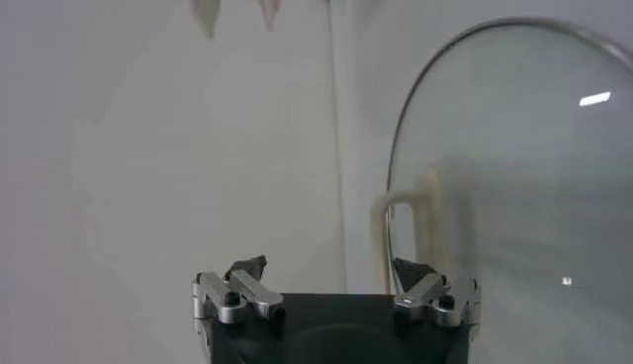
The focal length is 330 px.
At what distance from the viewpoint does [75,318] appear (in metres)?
0.559

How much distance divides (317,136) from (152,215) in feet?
1.070

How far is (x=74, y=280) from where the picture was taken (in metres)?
0.557

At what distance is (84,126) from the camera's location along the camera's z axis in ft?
1.806

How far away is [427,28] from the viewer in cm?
27.2

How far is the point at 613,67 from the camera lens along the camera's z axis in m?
0.137

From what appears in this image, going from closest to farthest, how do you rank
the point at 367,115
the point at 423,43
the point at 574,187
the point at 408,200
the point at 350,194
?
1. the point at 574,187
2. the point at 423,43
3. the point at 408,200
4. the point at 367,115
5. the point at 350,194

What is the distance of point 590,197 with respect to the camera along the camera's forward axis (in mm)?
150

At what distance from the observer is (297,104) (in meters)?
0.599

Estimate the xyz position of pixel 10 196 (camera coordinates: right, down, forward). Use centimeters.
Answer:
(-51.4, 2.2, 53.8)

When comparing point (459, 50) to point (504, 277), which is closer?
point (504, 277)

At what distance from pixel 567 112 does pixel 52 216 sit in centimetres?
70.0

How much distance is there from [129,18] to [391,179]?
526mm

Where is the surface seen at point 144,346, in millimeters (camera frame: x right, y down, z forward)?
(-310, 292, 576)

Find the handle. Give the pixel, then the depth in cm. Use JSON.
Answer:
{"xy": [405, 232], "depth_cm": 34.6}

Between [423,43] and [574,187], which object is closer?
[574,187]

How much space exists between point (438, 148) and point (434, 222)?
6.5cm

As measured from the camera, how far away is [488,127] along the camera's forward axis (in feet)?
0.692

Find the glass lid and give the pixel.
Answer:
[514, 188]
